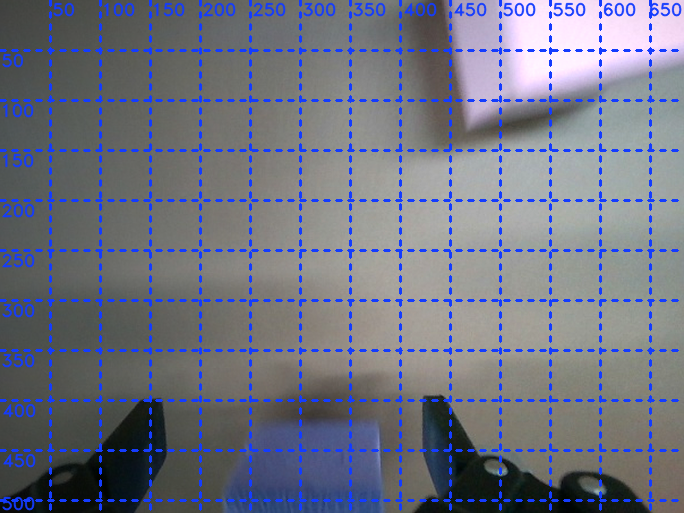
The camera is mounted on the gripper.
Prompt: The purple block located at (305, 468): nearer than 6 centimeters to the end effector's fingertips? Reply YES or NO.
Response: YES

